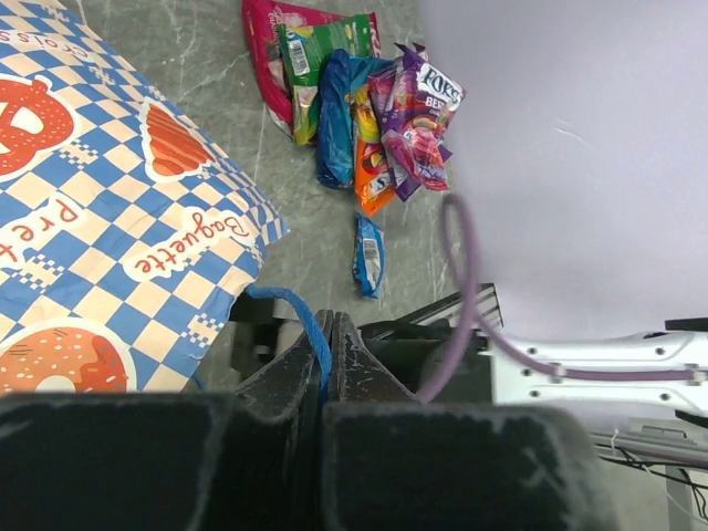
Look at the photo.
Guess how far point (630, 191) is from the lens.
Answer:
68.6 centimetres
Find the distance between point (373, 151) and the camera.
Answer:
54.0 centimetres
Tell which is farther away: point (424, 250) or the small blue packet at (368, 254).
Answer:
Point (424, 250)
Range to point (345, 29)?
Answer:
55.3 centimetres
